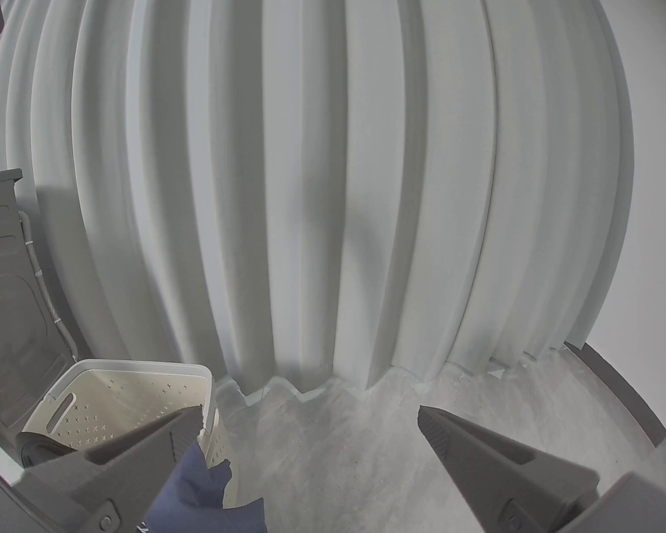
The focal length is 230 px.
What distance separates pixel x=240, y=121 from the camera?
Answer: 461 mm.
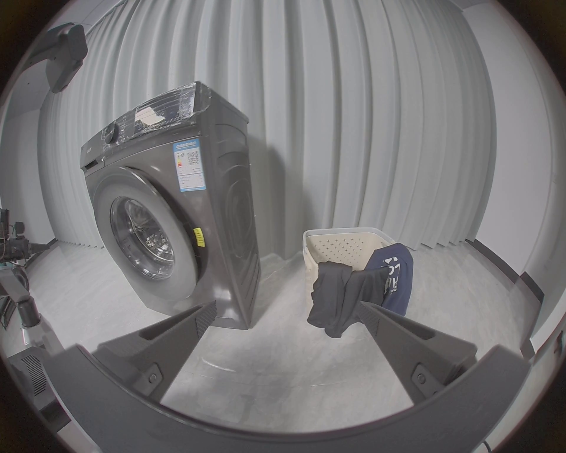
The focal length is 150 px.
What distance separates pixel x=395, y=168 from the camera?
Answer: 790 mm.
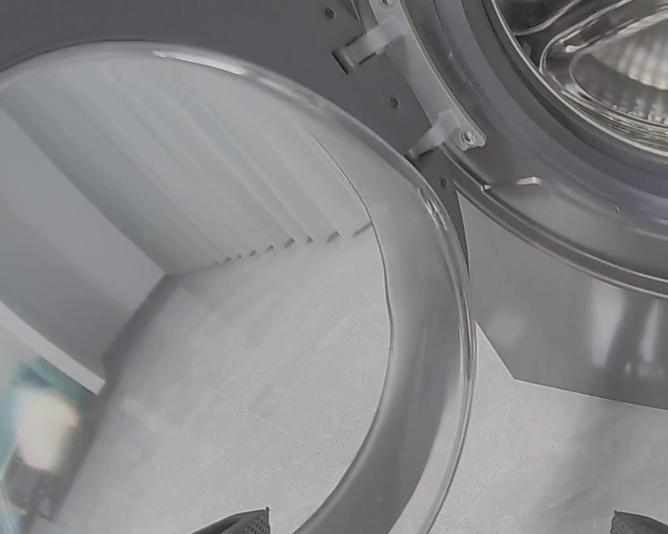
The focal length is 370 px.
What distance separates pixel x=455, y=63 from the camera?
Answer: 226 mm.
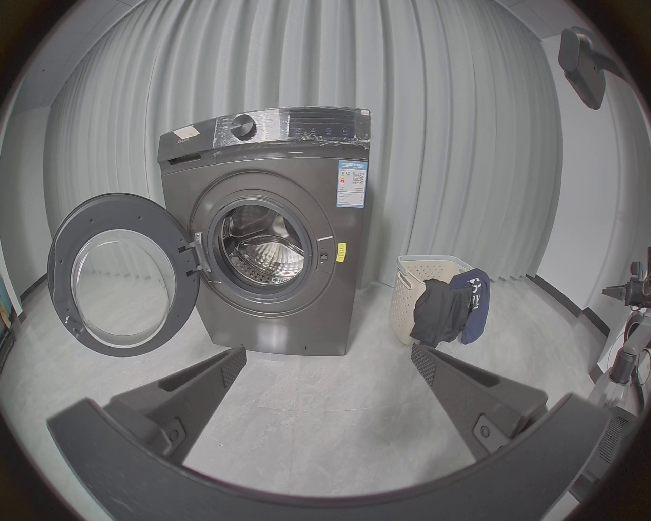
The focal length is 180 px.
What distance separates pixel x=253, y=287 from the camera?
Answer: 569 mm.
